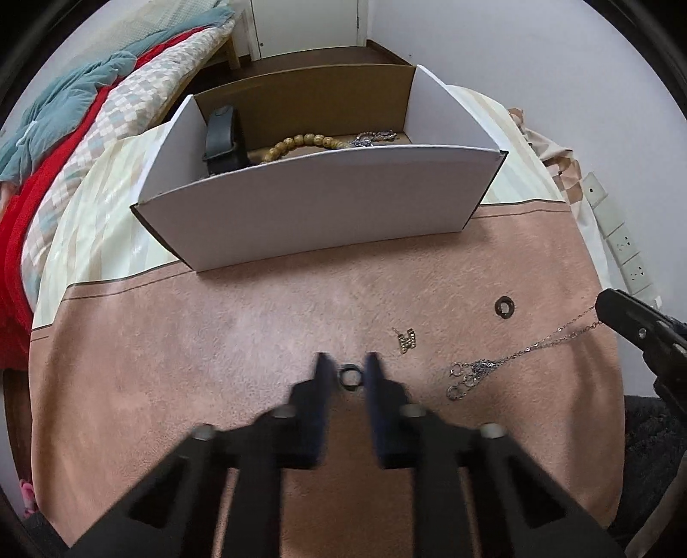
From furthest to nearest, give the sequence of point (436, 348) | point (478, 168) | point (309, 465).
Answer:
point (436, 348) > point (478, 168) > point (309, 465)

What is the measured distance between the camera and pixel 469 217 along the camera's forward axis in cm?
14.6

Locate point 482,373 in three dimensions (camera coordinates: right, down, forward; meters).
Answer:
(0.075, 0.045, 0.126)

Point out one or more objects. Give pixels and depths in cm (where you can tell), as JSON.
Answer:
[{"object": "open white cardboard box", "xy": [318, 206], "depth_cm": 11.8}, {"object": "pink suede-like mat", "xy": [215, 344], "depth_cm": 13.2}, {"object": "small gold rhinestone earring", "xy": [407, 340], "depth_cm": 13.4}, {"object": "black watch strap", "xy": [221, 137], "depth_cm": 13.1}, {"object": "tan wooden bead bracelet", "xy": [296, 144]}, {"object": "small dark metal ring", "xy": [351, 376]}]

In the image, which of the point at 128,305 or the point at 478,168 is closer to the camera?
the point at 478,168

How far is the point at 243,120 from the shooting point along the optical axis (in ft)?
0.536

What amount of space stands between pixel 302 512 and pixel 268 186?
156 mm

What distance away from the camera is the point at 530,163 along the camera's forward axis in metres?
0.197

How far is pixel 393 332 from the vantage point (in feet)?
0.444

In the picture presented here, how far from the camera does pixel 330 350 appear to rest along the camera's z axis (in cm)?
13.2

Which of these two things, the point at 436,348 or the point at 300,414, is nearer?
the point at 300,414

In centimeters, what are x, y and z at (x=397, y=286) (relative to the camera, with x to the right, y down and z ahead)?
(2.9, -0.2, 14.5)

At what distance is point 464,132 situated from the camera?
12.2 centimetres

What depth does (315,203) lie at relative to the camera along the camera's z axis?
0.116m

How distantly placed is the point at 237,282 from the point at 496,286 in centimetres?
15.8

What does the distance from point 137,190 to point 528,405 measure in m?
0.236

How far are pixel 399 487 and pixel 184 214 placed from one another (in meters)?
0.167

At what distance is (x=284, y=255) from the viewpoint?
15.3 cm
